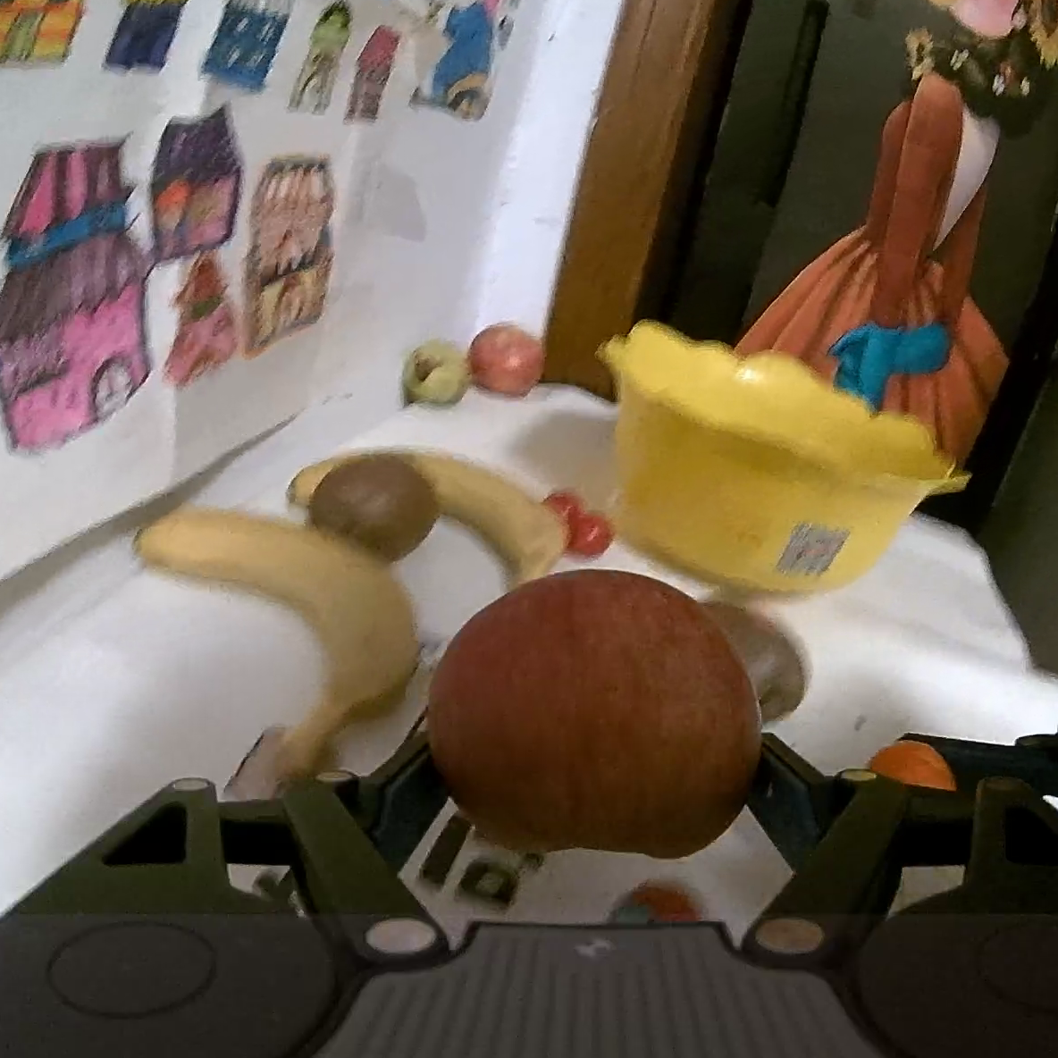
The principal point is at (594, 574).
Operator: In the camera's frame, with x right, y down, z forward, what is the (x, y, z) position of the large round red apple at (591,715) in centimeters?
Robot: (0.0, 2.3, 11.3)
